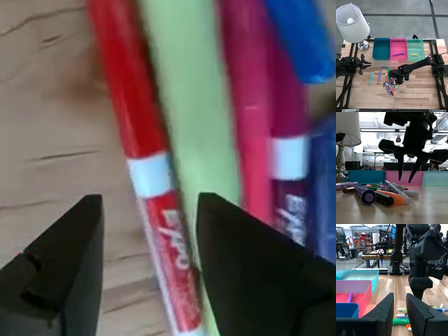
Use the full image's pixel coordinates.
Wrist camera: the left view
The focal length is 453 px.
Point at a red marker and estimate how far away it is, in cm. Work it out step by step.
Location: (135, 148)
Opposite edges: (133, 186), (174, 176)
Apparent span = √((174 − 133)² + (186 − 176)²) = 42 px
Real span ≈ 1.2 cm
Depth = focal length × real span ÷ apparent span = 453 × 1.2 ÷ 42 = 12.9 cm
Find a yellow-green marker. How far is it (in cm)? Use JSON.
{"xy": [187, 64], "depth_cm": 11.4}
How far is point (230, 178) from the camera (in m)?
0.127
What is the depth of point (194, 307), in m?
0.140
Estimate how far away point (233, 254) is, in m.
0.080
